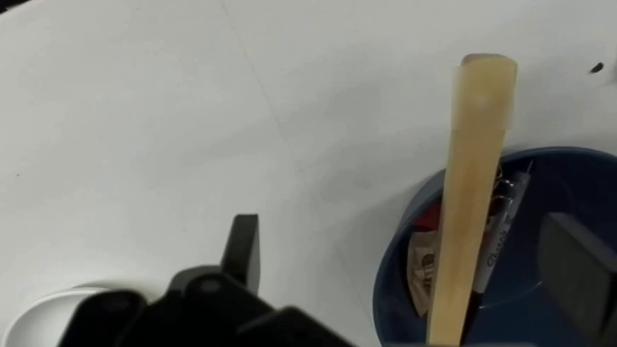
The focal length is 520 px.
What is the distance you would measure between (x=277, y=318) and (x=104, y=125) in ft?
0.813

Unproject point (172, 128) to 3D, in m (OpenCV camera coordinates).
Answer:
(-0.082, -0.027, 0.312)

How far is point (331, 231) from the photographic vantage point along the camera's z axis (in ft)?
1.160

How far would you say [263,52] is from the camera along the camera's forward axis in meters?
0.296

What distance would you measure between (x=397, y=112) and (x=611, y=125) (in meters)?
0.138

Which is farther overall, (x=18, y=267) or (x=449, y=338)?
(x=18, y=267)

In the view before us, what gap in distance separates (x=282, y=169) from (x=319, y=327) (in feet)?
0.779

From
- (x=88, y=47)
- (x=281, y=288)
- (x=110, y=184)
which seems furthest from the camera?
(x=281, y=288)

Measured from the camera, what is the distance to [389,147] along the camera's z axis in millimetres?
329

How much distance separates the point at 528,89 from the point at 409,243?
12.0cm

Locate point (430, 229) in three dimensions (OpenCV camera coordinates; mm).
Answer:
(79, 36, 340)

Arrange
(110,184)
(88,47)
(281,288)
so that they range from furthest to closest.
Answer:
1. (281,288)
2. (110,184)
3. (88,47)

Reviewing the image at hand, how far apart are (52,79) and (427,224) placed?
242 mm

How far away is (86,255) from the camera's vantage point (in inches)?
13.58

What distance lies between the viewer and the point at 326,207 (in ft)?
1.131

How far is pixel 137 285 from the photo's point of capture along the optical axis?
1.177 feet

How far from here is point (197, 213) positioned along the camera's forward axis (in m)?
0.339

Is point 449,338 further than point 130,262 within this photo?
No

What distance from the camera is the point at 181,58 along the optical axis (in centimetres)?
29.4

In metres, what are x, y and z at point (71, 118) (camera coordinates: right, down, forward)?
(-0.139, -0.032, 0.304)

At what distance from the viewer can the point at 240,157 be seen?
1.063 ft

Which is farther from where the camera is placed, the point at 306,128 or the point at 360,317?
the point at 360,317

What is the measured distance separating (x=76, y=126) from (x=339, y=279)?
0.659 feet
